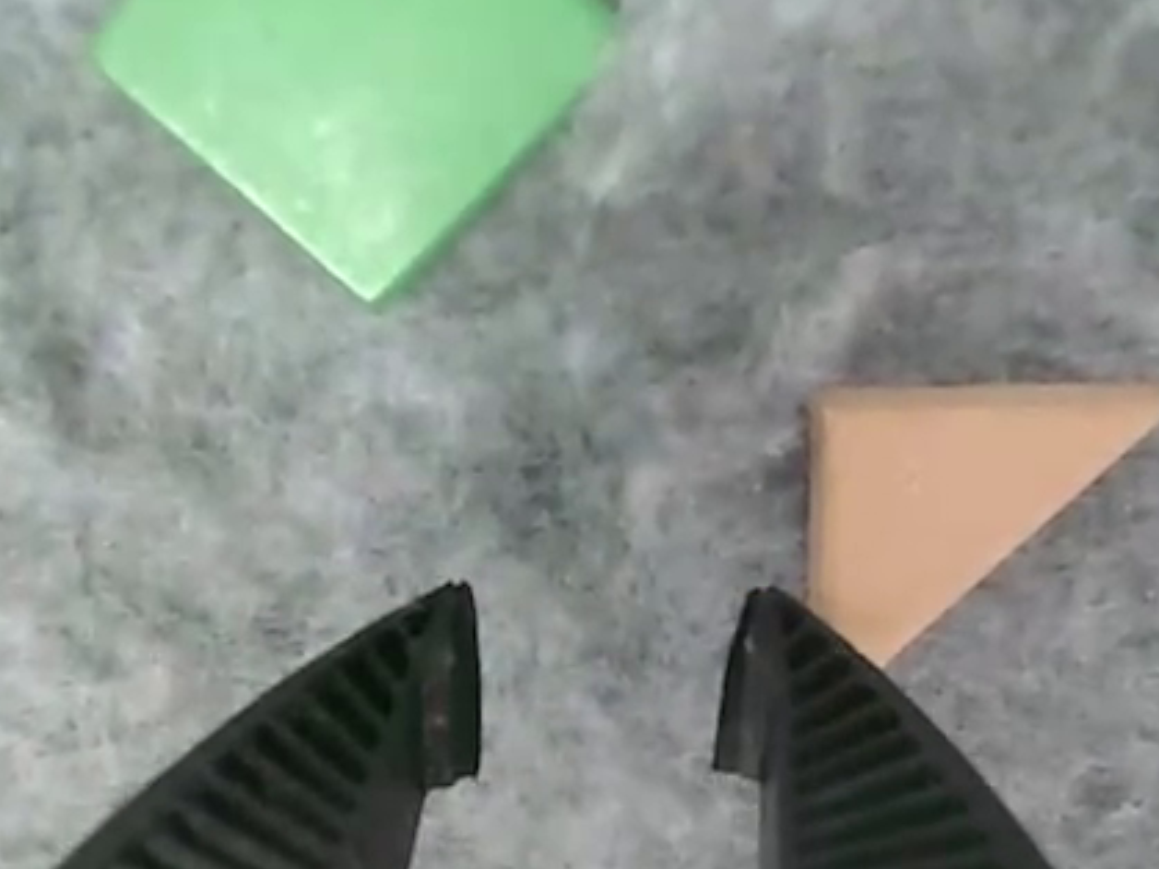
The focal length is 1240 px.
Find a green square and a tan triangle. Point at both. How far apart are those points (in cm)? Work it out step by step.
Green square: pixel (355, 31), depth: about 11.0 cm
Tan triangle: pixel (947, 488), depth: about 12.5 cm
Difference across the image: about 7.0 cm
Depth difference = 12.5 - 11.0 = 1.5 cm
Total distance = sqrt(difference across the image^2 + depth difference^2) = sqrt(7.0^2 + 1.5^2) = 7.2 cm
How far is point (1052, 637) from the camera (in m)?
0.14
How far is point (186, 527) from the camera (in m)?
0.13
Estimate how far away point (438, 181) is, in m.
0.12
